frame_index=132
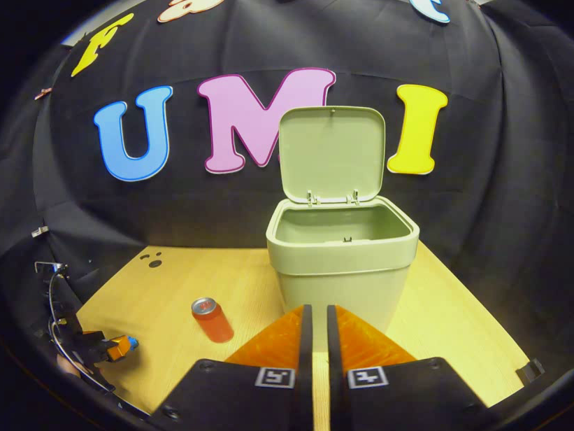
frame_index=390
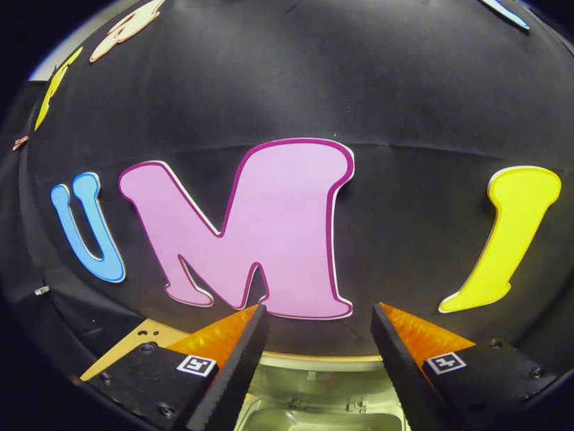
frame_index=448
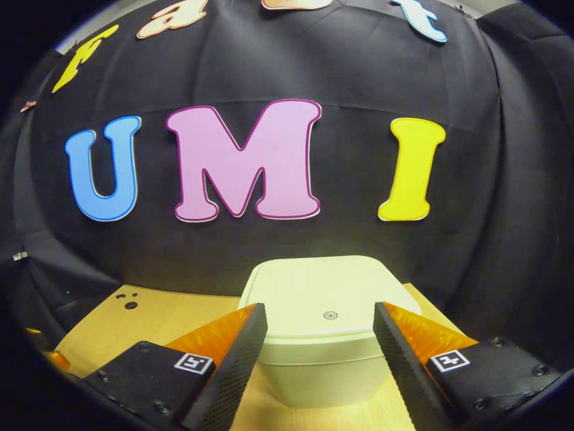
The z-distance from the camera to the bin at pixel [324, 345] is 7.1 inches.
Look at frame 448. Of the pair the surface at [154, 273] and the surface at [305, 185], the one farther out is the surface at [154, 273].
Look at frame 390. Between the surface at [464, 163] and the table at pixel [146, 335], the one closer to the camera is the surface at [464, 163].
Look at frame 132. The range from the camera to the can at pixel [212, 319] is 14.2 inches.
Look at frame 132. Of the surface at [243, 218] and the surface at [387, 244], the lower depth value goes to the surface at [387, 244].
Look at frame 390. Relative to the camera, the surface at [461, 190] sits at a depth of 7.5 inches.
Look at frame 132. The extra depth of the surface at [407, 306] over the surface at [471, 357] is 8.0 inches.
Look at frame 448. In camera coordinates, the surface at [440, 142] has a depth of 16.8 inches.
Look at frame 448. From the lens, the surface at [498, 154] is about 16.8 inches away.
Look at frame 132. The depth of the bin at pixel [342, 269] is 9.6 inches.
